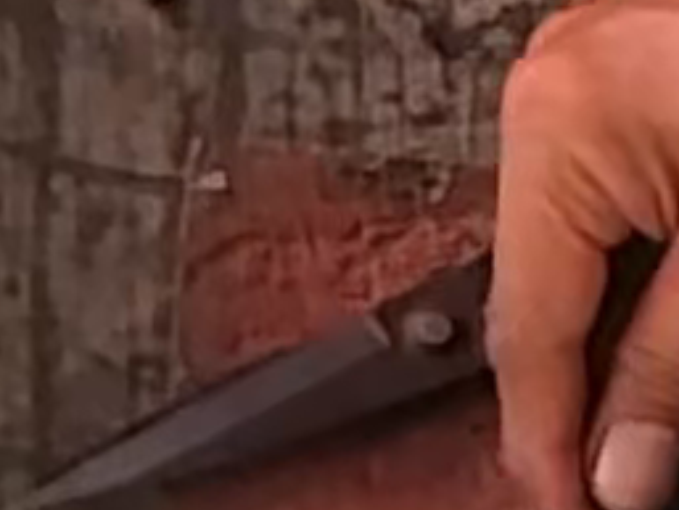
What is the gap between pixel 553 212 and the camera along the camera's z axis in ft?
1.155

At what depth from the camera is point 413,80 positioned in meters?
0.474

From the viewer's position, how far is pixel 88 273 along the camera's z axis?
0.455 metres

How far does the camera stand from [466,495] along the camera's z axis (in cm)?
42.4

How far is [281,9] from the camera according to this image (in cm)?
47.7

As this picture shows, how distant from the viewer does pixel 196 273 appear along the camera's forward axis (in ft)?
1.431

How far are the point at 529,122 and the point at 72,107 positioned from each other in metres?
0.151

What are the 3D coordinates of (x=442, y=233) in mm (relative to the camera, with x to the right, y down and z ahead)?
(22, -5, 441)

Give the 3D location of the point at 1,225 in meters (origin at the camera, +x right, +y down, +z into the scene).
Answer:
(-0.077, -0.007, 0.458)

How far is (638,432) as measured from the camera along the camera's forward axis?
37.1cm

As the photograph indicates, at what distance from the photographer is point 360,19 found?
0.477m

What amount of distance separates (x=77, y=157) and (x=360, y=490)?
10.4cm

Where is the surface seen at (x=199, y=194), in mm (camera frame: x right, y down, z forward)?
(-31, -13, 439)

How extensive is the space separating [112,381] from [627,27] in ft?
0.515

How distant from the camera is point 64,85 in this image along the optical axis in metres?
0.468
